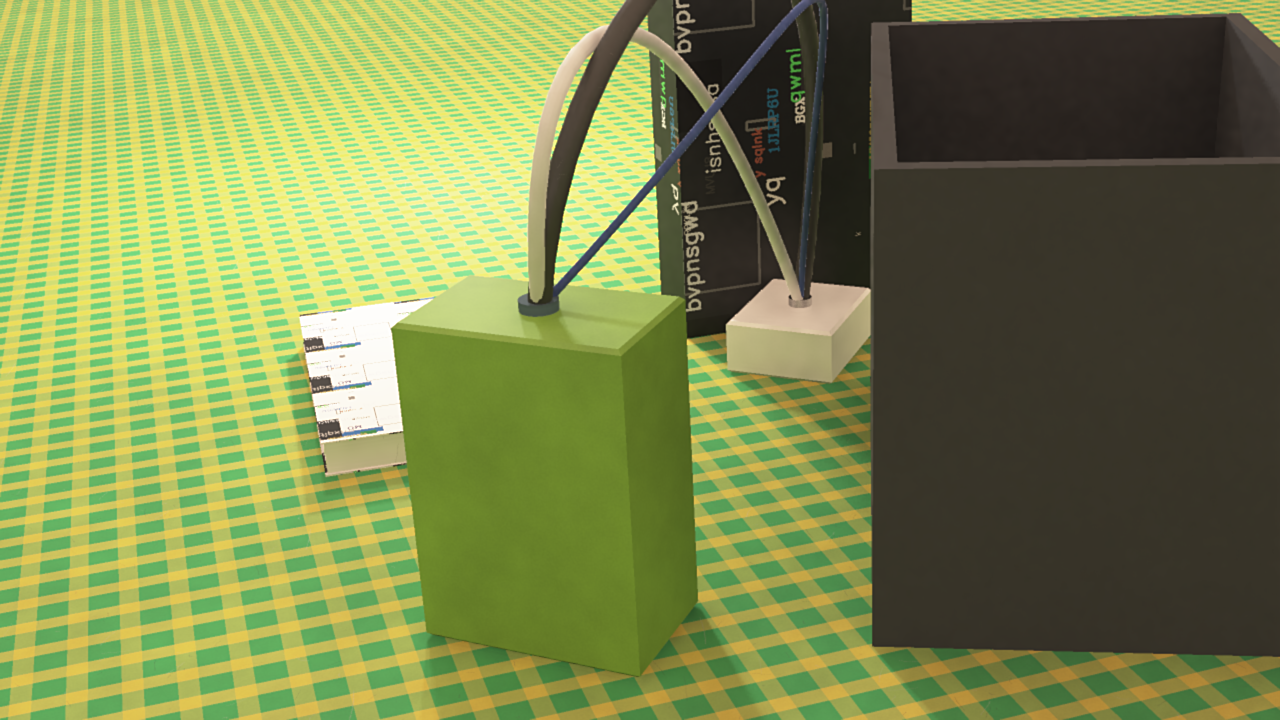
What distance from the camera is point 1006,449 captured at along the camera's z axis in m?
0.682

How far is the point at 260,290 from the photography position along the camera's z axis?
3.992 ft

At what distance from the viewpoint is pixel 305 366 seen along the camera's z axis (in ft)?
3.514

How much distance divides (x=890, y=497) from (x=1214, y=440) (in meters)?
0.134

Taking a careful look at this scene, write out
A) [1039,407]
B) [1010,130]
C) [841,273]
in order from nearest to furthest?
1. [1039,407]
2. [1010,130]
3. [841,273]

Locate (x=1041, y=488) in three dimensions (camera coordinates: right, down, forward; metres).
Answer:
(0.169, 0.054, 0.686)

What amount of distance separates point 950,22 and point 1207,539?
13.79 inches

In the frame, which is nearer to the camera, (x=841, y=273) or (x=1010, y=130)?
(x=1010, y=130)

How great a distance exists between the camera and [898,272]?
65.8 cm

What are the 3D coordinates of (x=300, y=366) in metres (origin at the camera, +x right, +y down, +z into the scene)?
(-0.224, 0.004, 1.072)

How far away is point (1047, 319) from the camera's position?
658mm

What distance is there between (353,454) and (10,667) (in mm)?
230

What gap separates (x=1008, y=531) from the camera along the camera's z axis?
69.6 cm

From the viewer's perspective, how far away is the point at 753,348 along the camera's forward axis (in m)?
1.011

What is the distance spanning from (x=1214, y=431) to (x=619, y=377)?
0.803 feet

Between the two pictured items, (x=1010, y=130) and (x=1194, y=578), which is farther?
(x=1010, y=130)

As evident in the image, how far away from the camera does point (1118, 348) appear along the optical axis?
65.8 centimetres

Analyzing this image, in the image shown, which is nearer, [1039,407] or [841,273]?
[1039,407]

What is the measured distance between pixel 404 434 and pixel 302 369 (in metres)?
0.372

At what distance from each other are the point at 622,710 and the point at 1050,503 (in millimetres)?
201

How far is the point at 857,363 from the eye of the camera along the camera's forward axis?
1028mm

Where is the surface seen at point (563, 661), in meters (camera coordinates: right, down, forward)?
(-0.034, 0.135, 0.727)

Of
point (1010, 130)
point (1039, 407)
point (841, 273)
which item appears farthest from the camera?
point (841, 273)
